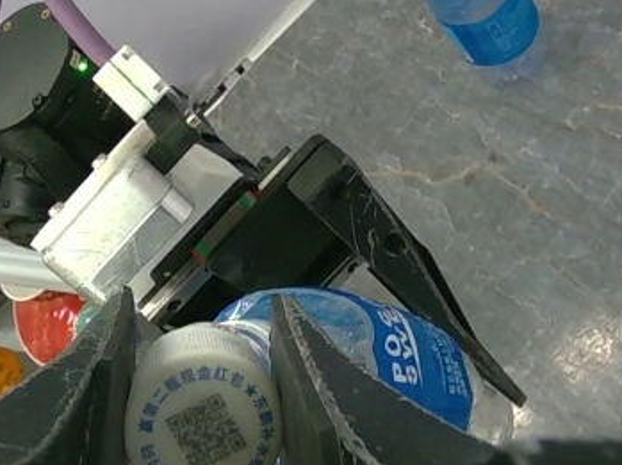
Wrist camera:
**Scanning this image left to right, as in English, would you reach the white cap @ column 202, row 419 before or after the centre?**
before

**Which way, right or left, should you tell someone standing in front of the camera and facing it to turn so the white cap @ column 202, row 419 is straight ahead?**
right

